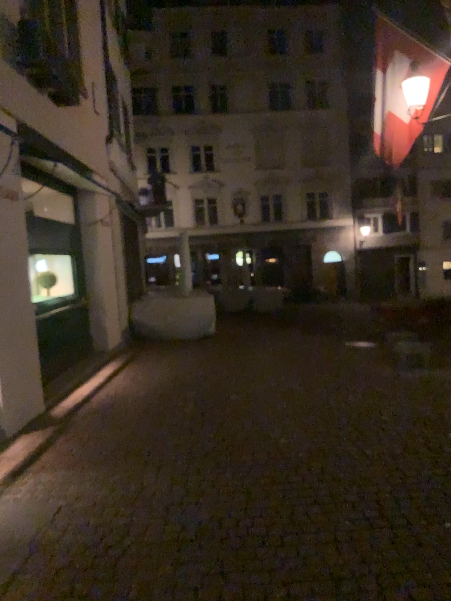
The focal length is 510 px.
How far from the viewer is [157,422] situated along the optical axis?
487 cm

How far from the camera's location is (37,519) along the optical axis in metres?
3.06

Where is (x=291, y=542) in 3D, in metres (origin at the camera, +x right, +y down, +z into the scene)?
(0.36, 1.33, 2.71)

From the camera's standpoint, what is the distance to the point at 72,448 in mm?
4195

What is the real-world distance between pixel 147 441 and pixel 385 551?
2.32m

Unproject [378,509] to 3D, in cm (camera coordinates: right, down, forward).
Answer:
(91, 128, 301)

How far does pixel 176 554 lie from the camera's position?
2668 mm

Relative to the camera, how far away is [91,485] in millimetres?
3502

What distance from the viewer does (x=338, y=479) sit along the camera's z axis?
346 centimetres

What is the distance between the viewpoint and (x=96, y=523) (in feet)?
9.82

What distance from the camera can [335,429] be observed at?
14.7 feet

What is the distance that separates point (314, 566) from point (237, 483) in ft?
3.41

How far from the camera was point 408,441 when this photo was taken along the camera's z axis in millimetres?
4145

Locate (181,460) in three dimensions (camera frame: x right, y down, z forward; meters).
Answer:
(-0.34, 1.29, 3.94)
